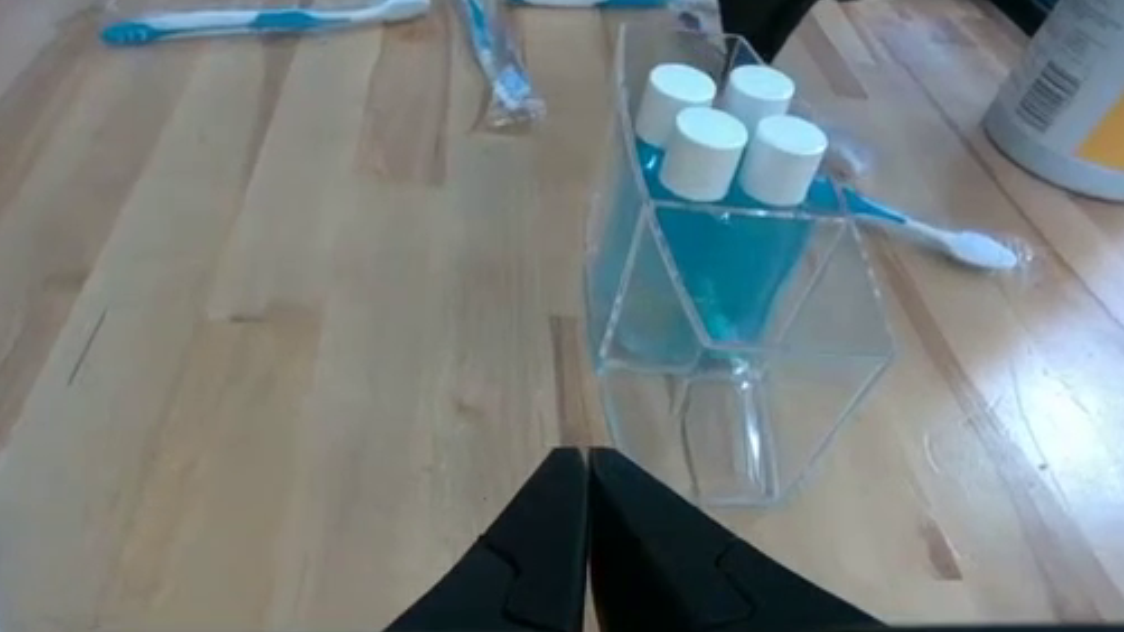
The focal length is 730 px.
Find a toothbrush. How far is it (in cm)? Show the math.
Position in the image: (401, 5)
Edges: (102, 38), (429, 0)
Size in the image = sqrt((429 - 102)**2 + (38 - 0)**2) = 329 px
Real size ~ 18.4 cm
Distance = focal length * real size / size in the image = 730 * 18.4 / 329 = 40.8 cm
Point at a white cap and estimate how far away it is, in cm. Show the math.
Position in the image: (699, 162)
Edges: (687, 197), (718, 110)
Size in the image = sqrt((718 - 687)**2 + (197 - 110)**2) = 92 px
Real size ~ 2.8 cm
Distance = focal length * real size / size in the image = 730 * 2.8 / 92 = 22.2 cm
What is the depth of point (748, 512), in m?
0.246
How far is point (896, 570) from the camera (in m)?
0.238
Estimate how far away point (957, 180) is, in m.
0.406
